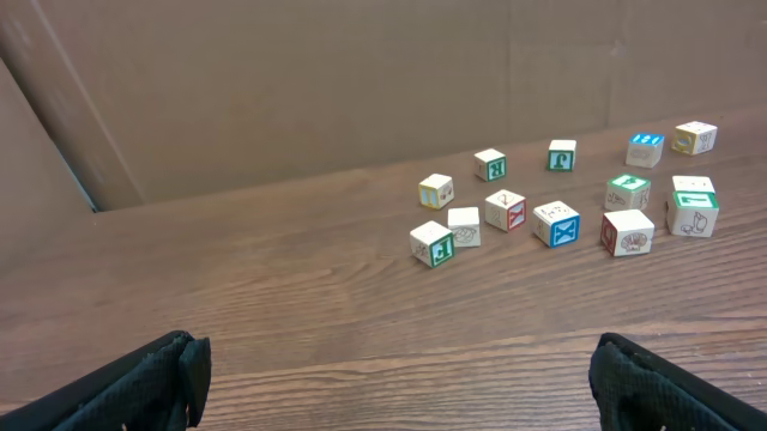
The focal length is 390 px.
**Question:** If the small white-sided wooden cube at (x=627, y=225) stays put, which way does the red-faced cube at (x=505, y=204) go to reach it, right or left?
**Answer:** right

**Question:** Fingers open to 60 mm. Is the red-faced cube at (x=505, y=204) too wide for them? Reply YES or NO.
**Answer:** NO

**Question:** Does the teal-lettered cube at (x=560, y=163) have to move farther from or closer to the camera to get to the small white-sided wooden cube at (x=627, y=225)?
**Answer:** closer

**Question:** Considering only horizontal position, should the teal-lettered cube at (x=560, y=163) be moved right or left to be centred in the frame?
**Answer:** left

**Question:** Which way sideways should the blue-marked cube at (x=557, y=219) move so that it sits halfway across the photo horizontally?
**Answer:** left

